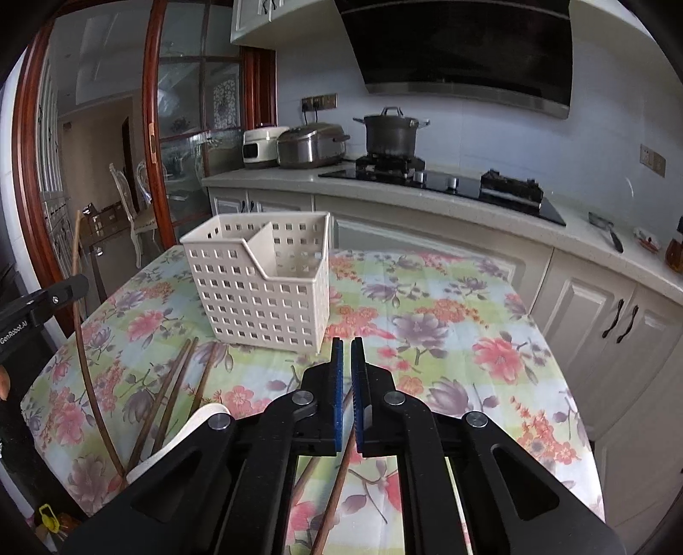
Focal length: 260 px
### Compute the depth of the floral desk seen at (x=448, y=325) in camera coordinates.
Maybe 348 mm.

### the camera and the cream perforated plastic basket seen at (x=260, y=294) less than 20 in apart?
yep

